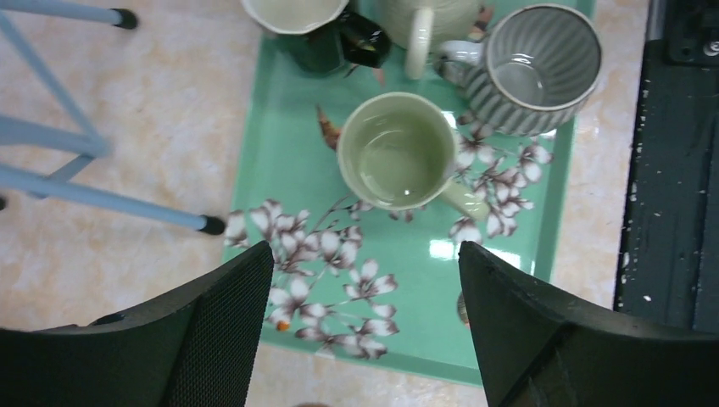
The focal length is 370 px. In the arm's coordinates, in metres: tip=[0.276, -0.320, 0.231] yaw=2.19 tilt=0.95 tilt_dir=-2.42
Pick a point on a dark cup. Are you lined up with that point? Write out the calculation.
Dark cup: pixel (350, 40)
Going straight down, the gripper lands at: (393, 238)
Gap right in the picture ~ -0.027 m
Gap up in the picture ~ 0.152 m
Picture right, in the arm's axes = (cos(yaw), sin(yaw)) = (cos(2.19), sin(2.19)) = (-0.580, 0.814)
Picture up, in the arm's axes = (-sin(yaw), cos(yaw)) = (-0.814, -0.580)
Move = gap right * picture right + gap up * picture up = -0.027 * (-0.580, 0.814) + 0.152 * (-0.814, -0.580) = (-0.108, -0.110) m
New position = tip + move = (0.276, -0.320) + (-0.108, -0.110) = (0.168, -0.430) m
Distance to move = sqrt((-0.108)**2 + (-0.110)**2) = 0.154 m
Lined up (within 0.02 m)? 0.154 >= 0.02, so no
